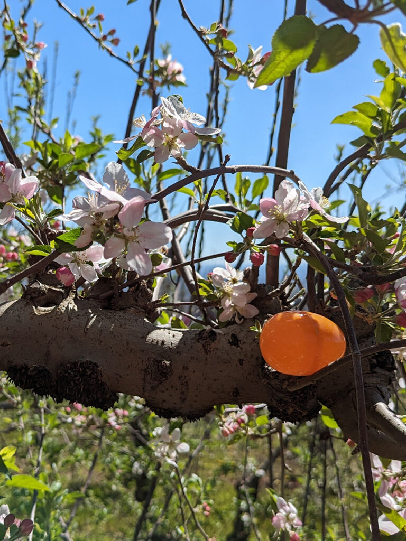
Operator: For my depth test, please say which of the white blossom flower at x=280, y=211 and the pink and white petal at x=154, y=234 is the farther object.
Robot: The white blossom flower
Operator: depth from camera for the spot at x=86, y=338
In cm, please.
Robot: Approximately 48.4 cm
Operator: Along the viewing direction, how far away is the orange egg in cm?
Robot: Approximately 42.2 cm
